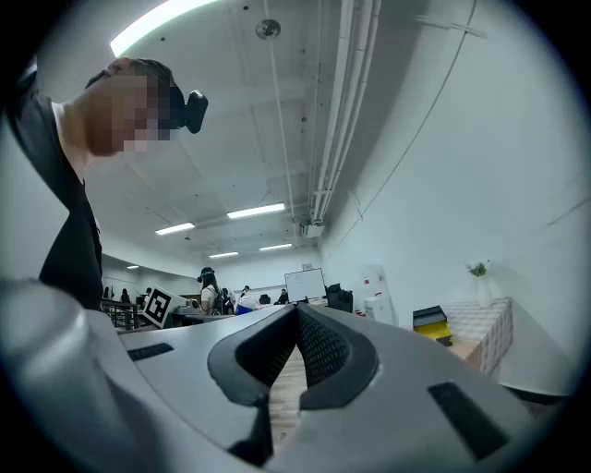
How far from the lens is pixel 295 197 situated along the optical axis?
12.467ft

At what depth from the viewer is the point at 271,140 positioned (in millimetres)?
2306

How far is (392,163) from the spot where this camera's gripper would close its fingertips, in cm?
180.4

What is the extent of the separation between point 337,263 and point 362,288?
1.36 meters

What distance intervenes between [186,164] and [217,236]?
117.99 inches

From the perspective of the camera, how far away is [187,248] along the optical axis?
5.03 meters

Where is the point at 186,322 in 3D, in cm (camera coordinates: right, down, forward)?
(-20.0, 16.0, 19.4)

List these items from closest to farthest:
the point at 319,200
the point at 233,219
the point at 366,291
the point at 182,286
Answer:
the point at 366,291, the point at 319,200, the point at 233,219, the point at 182,286

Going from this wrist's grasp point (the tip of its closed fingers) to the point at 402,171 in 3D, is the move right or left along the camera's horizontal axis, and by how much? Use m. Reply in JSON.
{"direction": "right", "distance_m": 1.105}

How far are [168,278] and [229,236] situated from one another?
3.43m

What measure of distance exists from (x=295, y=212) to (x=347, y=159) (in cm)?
222.5

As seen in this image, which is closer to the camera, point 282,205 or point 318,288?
point 282,205

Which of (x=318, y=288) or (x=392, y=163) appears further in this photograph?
(x=318, y=288)

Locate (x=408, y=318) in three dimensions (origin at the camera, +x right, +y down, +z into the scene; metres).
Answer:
(1.358, 0.989, 1.267)

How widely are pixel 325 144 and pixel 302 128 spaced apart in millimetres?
1066

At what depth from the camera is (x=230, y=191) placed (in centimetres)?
321.2

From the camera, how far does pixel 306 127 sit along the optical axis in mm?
2178

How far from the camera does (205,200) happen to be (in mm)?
3255

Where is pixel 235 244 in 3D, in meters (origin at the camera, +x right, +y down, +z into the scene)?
(-2.455, 0.326, 5.363)

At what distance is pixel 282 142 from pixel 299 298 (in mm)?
4130

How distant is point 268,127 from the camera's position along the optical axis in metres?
2.05

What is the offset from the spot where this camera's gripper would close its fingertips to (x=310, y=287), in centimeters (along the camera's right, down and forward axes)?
(47.4, 157.2, 413.2)

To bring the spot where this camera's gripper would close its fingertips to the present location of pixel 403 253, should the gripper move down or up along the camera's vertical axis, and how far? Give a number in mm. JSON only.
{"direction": "down", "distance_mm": 146}

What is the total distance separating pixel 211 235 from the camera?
465.4cm

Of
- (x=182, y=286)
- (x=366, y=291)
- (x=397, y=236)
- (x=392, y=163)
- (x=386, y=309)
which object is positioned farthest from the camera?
(x=182, y=286)

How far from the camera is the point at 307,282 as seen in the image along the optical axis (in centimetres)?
430.3

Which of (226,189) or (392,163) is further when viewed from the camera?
(226,189)
